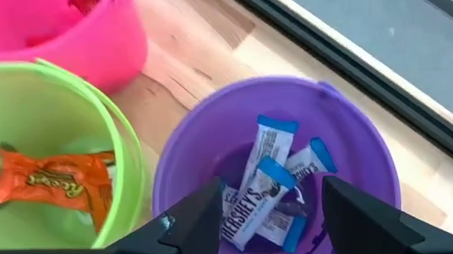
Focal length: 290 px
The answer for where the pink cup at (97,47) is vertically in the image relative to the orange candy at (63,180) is up.
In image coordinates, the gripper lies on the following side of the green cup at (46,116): right.
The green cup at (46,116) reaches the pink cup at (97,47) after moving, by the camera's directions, 5.2 cm to the right, 5.0 cm up and 1.9 cm back.
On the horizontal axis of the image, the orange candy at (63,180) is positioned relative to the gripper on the left.
